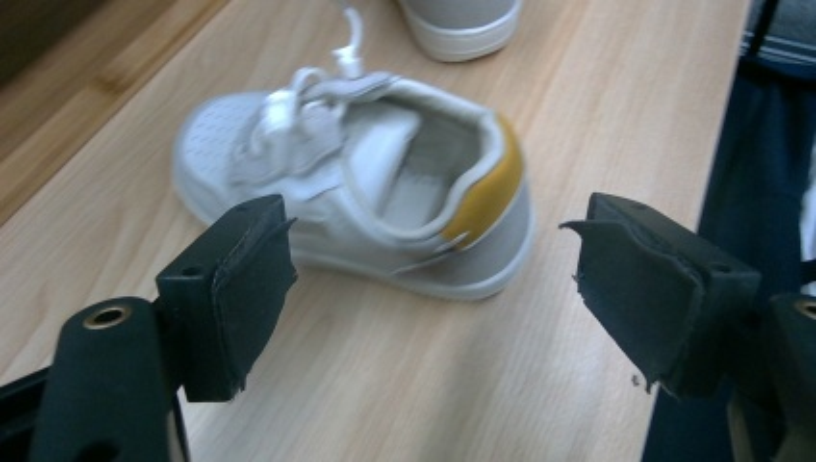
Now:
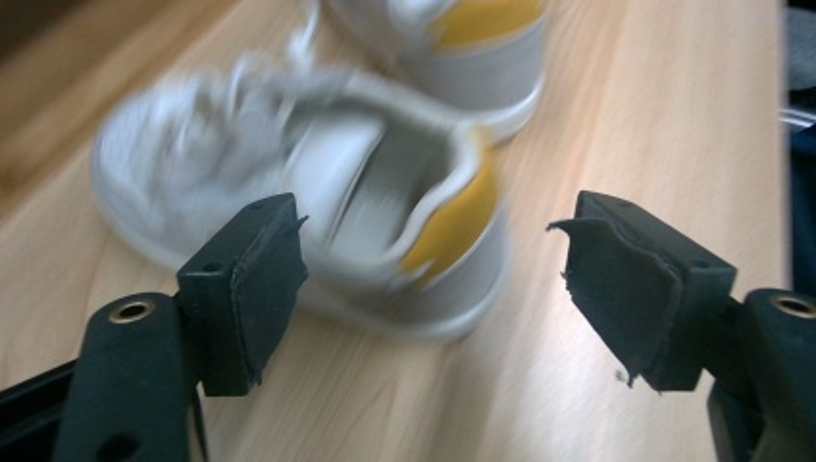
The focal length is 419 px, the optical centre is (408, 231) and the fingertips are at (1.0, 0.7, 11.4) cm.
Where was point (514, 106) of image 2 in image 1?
[496, 22]
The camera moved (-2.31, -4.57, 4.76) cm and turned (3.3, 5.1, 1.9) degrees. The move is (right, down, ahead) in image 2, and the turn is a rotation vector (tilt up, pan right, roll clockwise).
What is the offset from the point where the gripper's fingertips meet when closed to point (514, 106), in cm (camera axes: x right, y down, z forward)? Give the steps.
In image 1: (496, 22)
Lens distortion: small
Without the rotation = (496, 22) rotated by (-3.3, -5.1, -1.9) degrees = (450, 52)
Parallax in x = 450 - 514 = -64 px
Pixels from centre = 450 - 408 = 42 px
Depth = (focal length * move right - pixels from centre * move ahead) / parallax = (419 * (-2.31) - 42 * 4.76) / (-64) = (-967.89 - 199.92) / (-64) = -1167.81 / (-64) = 18.2 cm
Right of the camera = (x - centre x) * depth / focal length = (514 - 408) * 18.2 / 419 = 4.6 cm
Down from the camera = (y - centre y) * depth / focal length = (106 - 231) * 18.2 / 419 = -5.4 cm
Offset = (right, down, depth) - fingertips = (4.6, -5.4, 18.2) - (1.0, 0.7, 11.4) = (3.6, -6.1, 6.8) cm
Between the fingers? no
